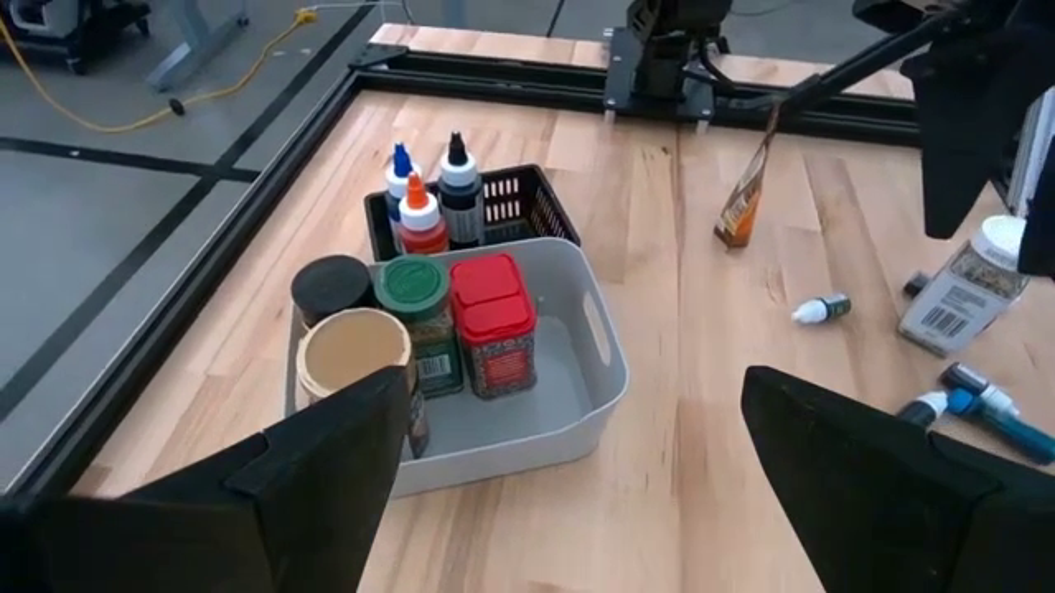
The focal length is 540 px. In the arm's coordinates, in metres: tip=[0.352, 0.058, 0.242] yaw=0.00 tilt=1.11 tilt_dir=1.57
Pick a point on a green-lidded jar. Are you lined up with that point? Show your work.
Green-lidded jar: at (412, 287)
Where the gripper would land if lowered straight down: below the image
Error right in the image ≈ -0.079 m
Error up in the image ≈ 0.157 m
Image right, in the arm's axes = (cos(yaw), sin(yaw)) = (cos(0.00), sin(0.00)) = (1.000, 0.000)
Image up, in the arm's axes = (-sin(yaw), cos(yaw)) = (0.000, 1.000)
Move = error right × image right + error up × image up = -0.079 × (1.000, 0.000) + 0.157 × (0.000, 1.000) = (-0.079, 0.157) m
New position = tip + move = (0.352, 0.058) + (-0.079, 0.157) = (0.273, 0.215) m
Distance to move = √((-0.079)² + 0.157²) = 0.176 m
Lined up (within 0.02 m)? 0.176 ≥ 0.02, so no
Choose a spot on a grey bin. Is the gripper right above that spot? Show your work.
Grey bin: at (473, 425)
Where the gripper would land if lowered straight down: below the image
Error right in the image ≈ -0.050 m
Error up in the image ≈ 0.132 m
Image right, in the arm's axes = (cos(yaw), sin(yaw)) = (cos(0.00), sin(0.00)) = (1.000, 0.000)
Image up, in the arm's axes = (-sin(yaw), cos(yaw)) = (0.000, 1.000)
Move = error right × image right + error up × image up = -0.050 × (1.000, 0.000) + 0.132 × (0.000, 1.000) = (-0.050, 0.132) m
New position = tip + move = (0.352, 0.058) + (-0.050, 0.132) = (0.302, 0.190) m
Distance to move = √((-0.050)² + 0.132²) = 0.141 m
Lined up (within 0.02 m)? 0.141 ≥ 0.02, so no
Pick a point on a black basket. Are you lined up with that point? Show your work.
Black basket: at (525, 214)
Where the gripper would land if lowered straight down: below the image
Error right in the image ≈ -0.017 m
Error up in the image ≈ 0.343 m
Image right, in the arm's axes = (cos(yaw), sin(yaw)) = (cos(0.00), sin(0.00)) = (1.000, 0.000)
Image up, in the arm's axes = (-sin(yaw), cos(yaw)) = (0.000, 1.000)
Move = error right × image right + error up × image up = -0.017 × (1.000, 0.000) + 0.343 × (0.000, 1.000) = (-0.017, 0.343) m
New position = tip + move = (0.352, 0.058) + (-0.017, 0.343) = (0.335, 0.401) m
Distance to move = √((-0.017)² + 0.343²) = 0.343 m
Lined up (within 0.02 m)? 0.343 ≥ 0.02, so no
